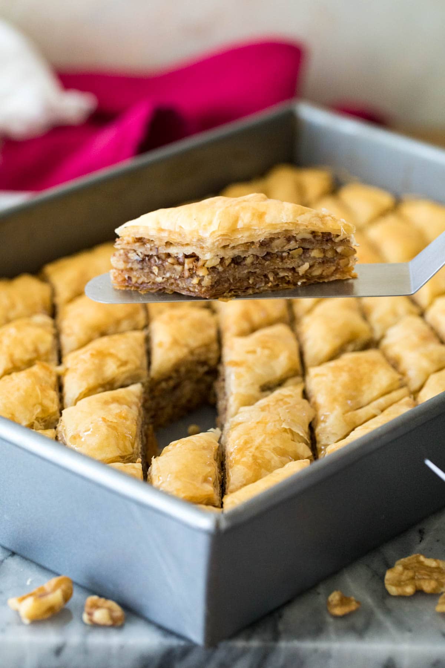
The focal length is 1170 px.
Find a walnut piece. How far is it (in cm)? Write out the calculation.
Position in the image: (43, 600)
Edge pixels: (19, 612), (72, 585)
Size in pixels = √((72 - 19)² + (612 - 585)²) = 59 px
Real size ≈ 2.6 cm
Distance from the camera = focal length · real size / size in pixels = 1170 · 2.6 / 59 = 51.6 cm
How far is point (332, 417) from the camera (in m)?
0.575
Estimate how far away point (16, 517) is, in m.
0.529
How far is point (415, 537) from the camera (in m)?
0.551
